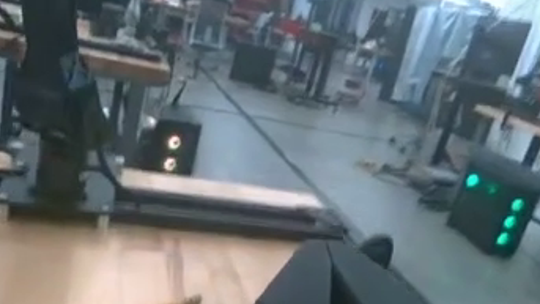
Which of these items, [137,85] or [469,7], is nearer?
[137,85]

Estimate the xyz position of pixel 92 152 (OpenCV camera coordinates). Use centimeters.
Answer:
(-21.2, 0.0, 61.0)

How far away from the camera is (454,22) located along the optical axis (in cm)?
489.1

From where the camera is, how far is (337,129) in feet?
16.935

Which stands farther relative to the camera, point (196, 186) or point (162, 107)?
point (162, 107)

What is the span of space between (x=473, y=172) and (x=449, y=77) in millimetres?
964

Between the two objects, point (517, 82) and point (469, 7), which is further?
point (469, 7)

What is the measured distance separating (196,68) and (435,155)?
2.481m

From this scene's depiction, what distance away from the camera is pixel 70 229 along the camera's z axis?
1.857 feet

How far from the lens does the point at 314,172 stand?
12.792 ft

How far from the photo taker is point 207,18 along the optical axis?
512.6cm

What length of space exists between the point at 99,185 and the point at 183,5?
15.486 feet

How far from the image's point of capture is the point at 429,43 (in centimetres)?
502.0

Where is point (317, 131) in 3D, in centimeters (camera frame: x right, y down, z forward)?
(46.4, -19.8, 508.8)

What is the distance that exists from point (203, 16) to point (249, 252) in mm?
4770

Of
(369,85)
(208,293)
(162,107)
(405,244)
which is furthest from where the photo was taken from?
(369,85)

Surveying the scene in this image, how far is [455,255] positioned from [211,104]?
2.729 meters

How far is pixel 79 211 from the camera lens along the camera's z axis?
578 millimetres

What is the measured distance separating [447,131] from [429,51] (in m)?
1.049

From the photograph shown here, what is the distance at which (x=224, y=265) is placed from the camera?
0.576 metres

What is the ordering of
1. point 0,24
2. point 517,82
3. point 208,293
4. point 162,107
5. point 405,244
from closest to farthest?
point 208,293 < point 0,24 < point 162,107 < point 405,244 < point 517,82

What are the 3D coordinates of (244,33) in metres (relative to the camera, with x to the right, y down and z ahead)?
(-0.254, -1.175, 5.199)

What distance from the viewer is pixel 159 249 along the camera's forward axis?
0.573 m
